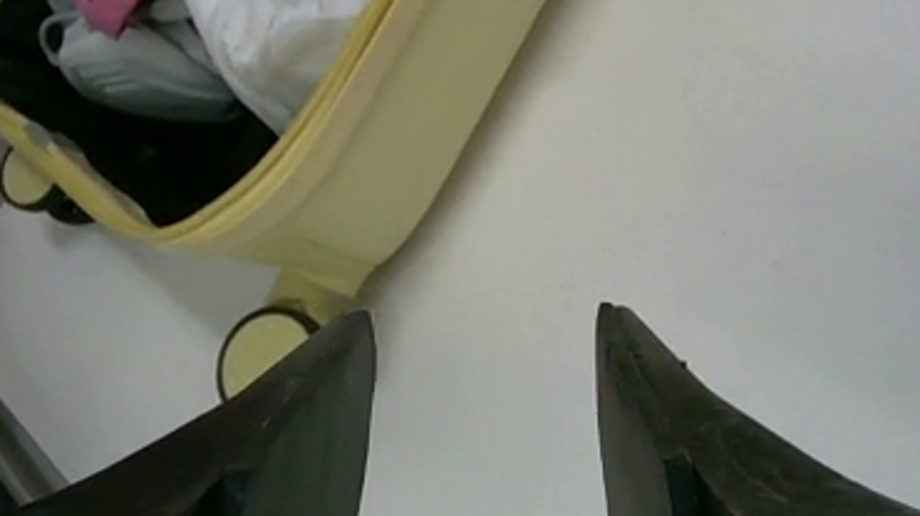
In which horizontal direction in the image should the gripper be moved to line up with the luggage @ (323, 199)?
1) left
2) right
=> 1
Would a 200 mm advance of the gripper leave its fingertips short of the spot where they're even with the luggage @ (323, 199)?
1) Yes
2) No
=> 2
